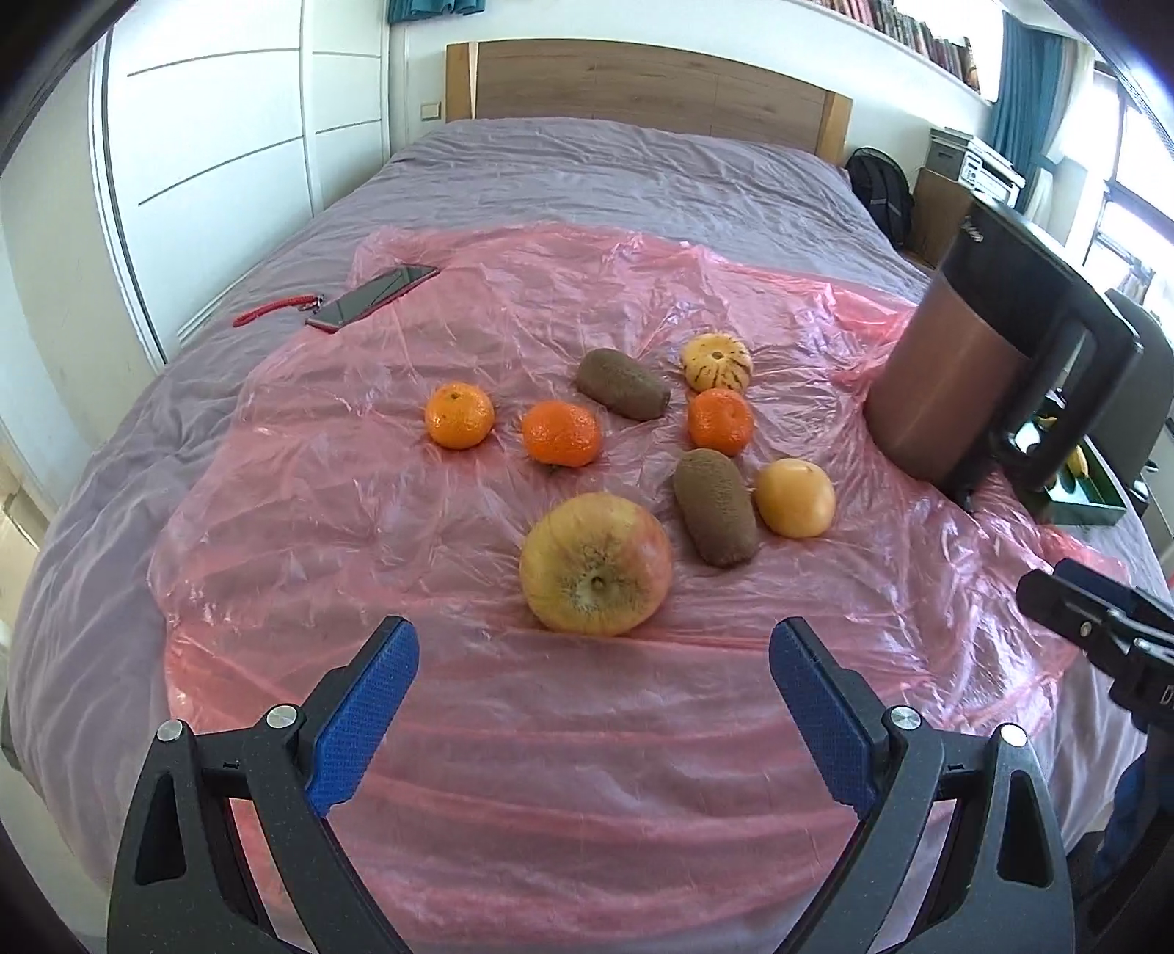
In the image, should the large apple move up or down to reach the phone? up
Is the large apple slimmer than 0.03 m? nope
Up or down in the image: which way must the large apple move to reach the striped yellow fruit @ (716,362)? up
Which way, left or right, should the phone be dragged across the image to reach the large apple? right
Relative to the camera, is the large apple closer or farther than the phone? closer
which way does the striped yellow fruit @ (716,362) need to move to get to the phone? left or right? left
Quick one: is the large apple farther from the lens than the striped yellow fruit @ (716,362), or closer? closer
